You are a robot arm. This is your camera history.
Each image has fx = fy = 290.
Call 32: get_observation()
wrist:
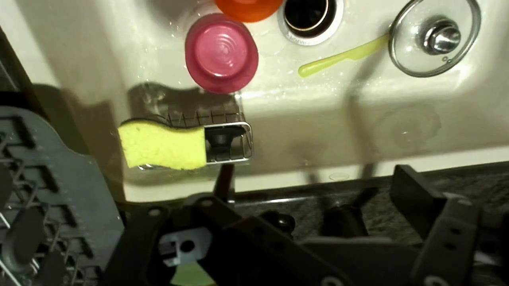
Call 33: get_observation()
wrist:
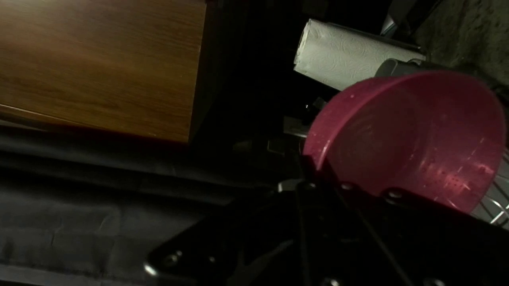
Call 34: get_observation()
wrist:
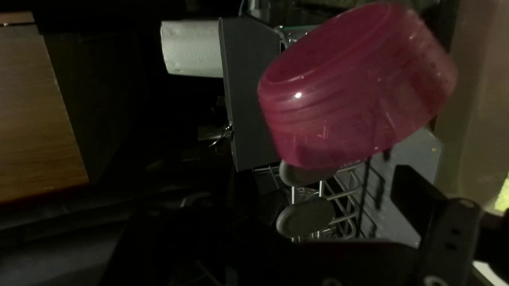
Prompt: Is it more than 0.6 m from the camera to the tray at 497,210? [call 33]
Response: No

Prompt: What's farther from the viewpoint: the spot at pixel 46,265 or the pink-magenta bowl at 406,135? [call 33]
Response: The more distant is the spot at pixel 46,265.

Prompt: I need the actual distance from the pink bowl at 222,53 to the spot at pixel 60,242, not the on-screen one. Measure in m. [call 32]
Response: Somewhere around 0.362 m.

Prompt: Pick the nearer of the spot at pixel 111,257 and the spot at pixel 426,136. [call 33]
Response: That would be the spot at pixel 426,136.

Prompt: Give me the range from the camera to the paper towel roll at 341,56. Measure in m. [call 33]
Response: The depth is 0.673 m.

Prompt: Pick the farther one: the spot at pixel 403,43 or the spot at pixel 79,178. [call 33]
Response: I'd go with the spot at pixel 403,43.

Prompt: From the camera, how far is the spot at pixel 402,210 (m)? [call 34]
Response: The camera is 0.149 m from the spot at pixel 402,210.

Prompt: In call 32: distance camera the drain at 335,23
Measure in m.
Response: Close to 0.497 m.

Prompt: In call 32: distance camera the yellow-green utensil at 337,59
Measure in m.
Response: Around 0.527 m.

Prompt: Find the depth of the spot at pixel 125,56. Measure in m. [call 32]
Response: Maybe 0.476 m.

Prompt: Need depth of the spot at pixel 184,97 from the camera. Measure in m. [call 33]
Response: I'd estimate 0.699 m.

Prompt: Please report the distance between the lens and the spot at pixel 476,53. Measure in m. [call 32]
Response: Around 0.532 m.

